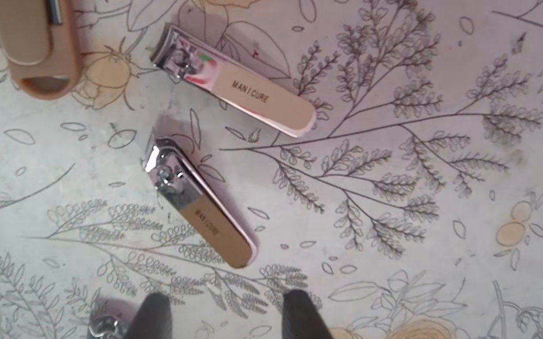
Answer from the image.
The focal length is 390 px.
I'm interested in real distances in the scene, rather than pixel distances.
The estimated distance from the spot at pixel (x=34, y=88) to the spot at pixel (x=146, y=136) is 3.6cm.
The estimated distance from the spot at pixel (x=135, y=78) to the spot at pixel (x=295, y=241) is 8.4cm.
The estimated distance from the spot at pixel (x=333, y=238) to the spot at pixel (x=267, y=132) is 5.1cm.
